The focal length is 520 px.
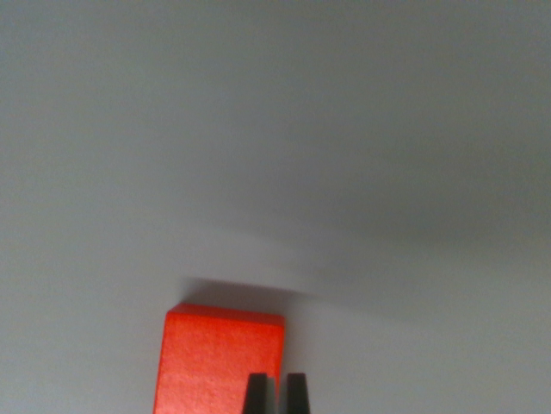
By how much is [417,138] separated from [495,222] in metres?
0.045

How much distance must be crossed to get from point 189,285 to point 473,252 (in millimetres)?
114

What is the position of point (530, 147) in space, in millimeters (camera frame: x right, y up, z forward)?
(100, 26, 211)

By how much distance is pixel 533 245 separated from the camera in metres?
0.210

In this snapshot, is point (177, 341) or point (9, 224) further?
point (9, 224)

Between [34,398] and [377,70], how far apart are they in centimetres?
19.0

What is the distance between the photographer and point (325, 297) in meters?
0.211

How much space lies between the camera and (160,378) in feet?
0.624

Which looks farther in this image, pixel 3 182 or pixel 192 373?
pixel 3 182

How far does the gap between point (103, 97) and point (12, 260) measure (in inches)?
2.96

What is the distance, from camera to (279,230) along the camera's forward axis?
212mm

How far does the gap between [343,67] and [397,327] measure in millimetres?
106

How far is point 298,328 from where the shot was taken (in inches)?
8.31

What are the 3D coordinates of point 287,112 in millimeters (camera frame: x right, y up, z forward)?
(3, 40, 213)

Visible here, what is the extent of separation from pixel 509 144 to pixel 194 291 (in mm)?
139

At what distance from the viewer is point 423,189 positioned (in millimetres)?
211

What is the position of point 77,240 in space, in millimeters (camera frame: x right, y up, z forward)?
(-81, -11, 213)

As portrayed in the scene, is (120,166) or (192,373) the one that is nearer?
(192,373)

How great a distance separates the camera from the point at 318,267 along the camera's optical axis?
21.1 cm

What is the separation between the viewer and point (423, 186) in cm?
21.1

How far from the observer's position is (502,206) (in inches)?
8.30
